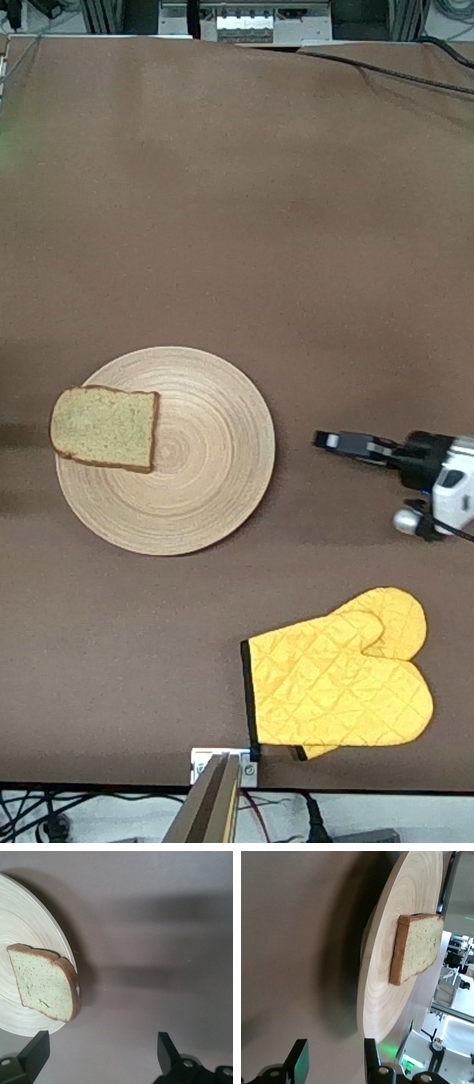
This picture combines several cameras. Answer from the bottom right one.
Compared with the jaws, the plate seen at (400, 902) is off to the right.
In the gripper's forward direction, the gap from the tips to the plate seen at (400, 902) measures 13 cm.
